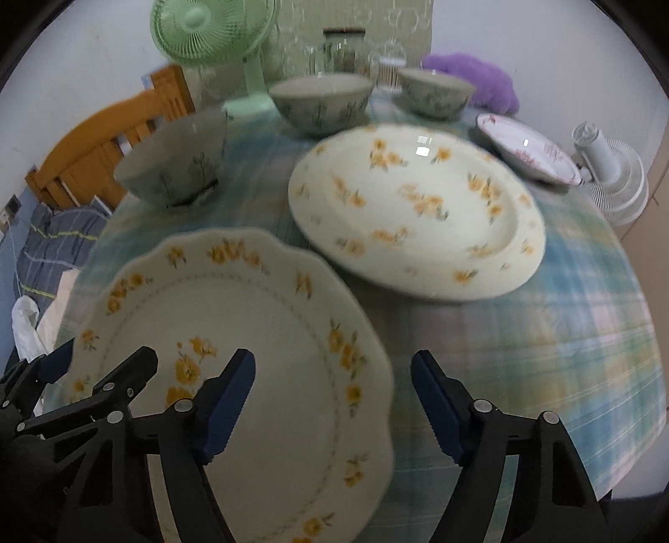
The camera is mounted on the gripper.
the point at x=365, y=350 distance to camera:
0.110 m
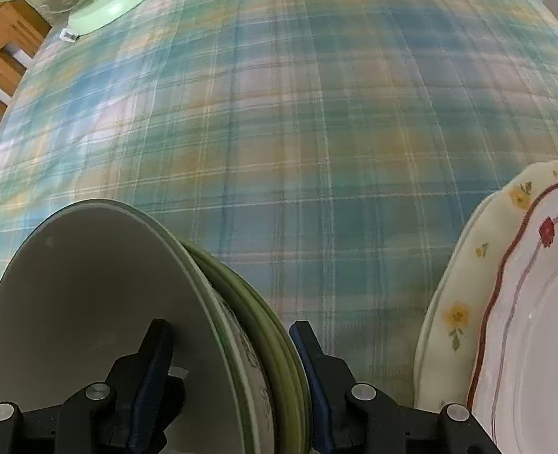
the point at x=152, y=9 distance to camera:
0.308 m
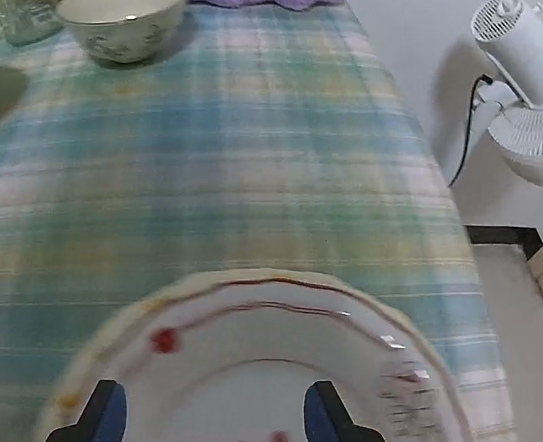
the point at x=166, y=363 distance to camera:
0.176 m
